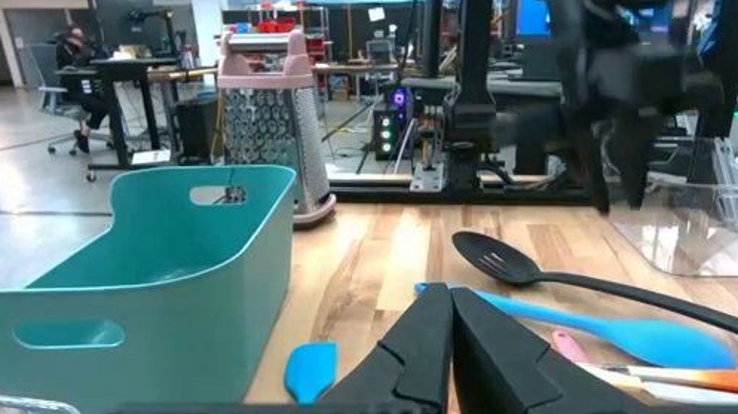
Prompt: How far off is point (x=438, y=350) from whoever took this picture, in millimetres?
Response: 72 mm

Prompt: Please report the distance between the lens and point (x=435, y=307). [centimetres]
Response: 9.1 cm

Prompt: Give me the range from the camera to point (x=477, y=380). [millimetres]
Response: 81 mm

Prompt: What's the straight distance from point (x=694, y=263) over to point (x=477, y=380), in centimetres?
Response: 49.5 cm

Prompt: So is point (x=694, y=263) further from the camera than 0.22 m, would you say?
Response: yes

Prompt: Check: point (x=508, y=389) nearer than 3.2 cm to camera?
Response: no

